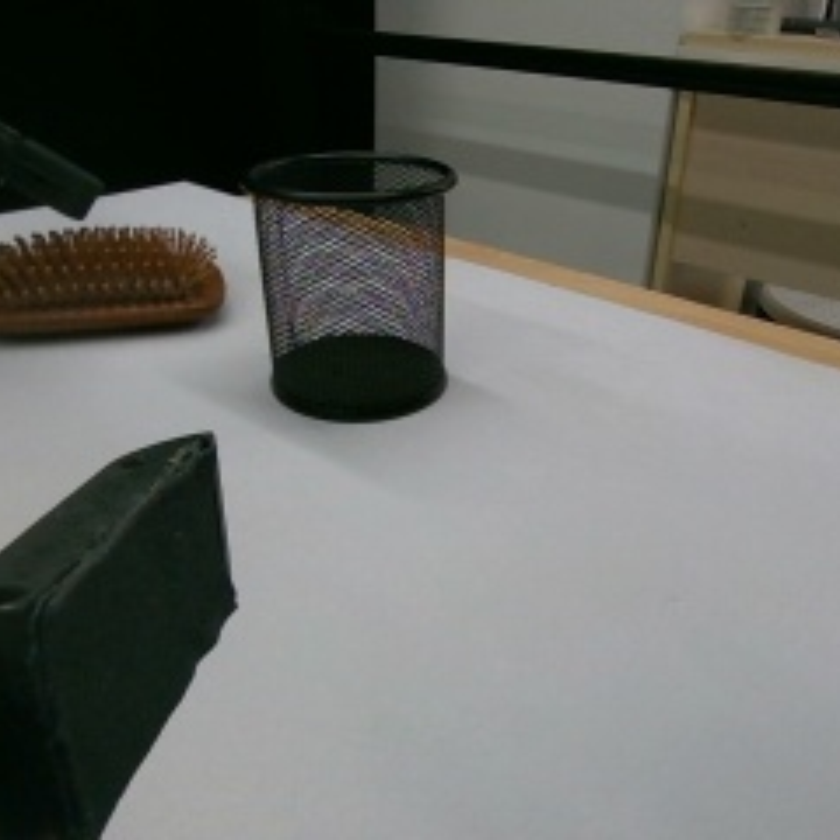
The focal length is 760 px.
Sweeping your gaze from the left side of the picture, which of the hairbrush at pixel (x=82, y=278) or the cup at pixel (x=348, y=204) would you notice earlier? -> the hairbrush
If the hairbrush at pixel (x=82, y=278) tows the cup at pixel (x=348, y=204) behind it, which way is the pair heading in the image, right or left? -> left
